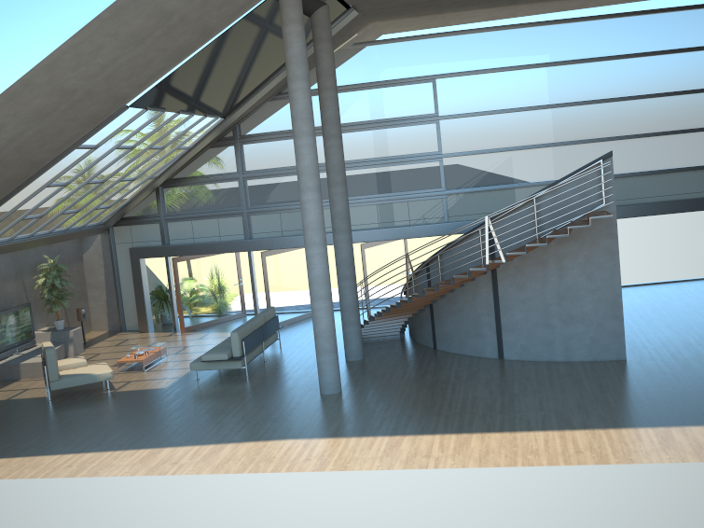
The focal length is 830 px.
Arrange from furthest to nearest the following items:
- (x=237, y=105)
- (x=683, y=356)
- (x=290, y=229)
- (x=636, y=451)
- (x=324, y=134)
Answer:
(x=290, y=229), (x=237, y=105), (x=324, y=134), (x=683, y=356), (x=636, y=451)

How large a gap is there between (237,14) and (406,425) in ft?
23.2

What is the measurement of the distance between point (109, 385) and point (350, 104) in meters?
8.56

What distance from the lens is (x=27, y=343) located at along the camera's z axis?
19157mm

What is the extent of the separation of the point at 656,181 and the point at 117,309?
1428 cm

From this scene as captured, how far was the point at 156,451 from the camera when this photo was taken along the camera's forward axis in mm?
12060

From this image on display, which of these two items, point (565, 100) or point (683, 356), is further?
point (565, 100)

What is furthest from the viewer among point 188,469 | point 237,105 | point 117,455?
point 237,105

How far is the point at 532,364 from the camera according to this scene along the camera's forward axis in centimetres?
1485

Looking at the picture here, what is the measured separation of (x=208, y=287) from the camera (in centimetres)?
2194

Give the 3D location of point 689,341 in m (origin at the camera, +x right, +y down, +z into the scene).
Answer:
(6.21, 1.43, 15.34)

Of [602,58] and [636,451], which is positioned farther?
[602,58]

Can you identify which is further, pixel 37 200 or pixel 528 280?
pixel 37 200

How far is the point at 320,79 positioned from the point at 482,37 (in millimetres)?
5323

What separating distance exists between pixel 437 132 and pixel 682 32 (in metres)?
6.08

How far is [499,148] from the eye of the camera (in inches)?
768

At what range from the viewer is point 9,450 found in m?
12.8

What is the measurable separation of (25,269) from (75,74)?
9.69 metres

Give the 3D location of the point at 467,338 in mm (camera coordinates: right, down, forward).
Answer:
(2210, 1416, 15879)

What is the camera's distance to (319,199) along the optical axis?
45.5 ft

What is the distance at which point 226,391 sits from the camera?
15058 mm

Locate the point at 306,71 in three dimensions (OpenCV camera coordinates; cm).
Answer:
(-76, -319, 1362)

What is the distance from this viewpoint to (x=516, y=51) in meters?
19.3
